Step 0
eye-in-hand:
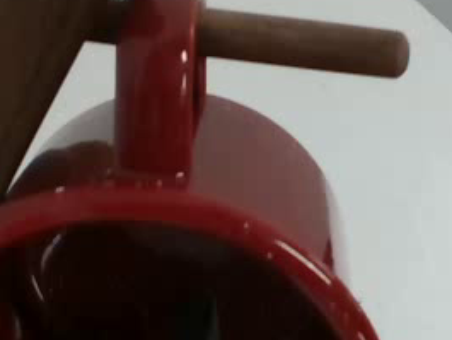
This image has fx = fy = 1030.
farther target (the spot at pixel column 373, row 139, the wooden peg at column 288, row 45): The spot at pixel column 373, row 139.
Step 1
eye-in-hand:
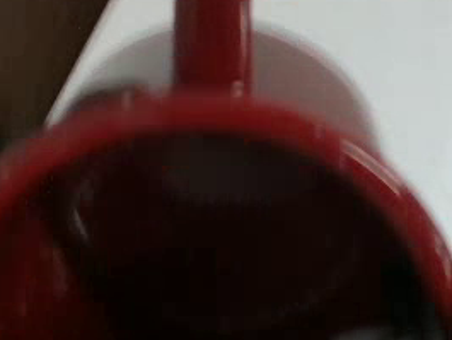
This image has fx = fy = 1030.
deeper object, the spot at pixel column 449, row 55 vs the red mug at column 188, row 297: The spot at pixel column 449, row 55.
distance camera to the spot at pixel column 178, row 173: 233 mm.
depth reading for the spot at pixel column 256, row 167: 231 mm.
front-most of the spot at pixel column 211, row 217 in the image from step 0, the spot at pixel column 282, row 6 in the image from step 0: The spot at pixel column 211, row 217 in the image from step 0.
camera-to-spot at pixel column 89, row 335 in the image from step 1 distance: 233 mm.
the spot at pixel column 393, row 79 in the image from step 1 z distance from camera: 629 mm.
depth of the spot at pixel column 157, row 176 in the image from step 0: 189 mm.
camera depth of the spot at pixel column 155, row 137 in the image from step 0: 190 mm.
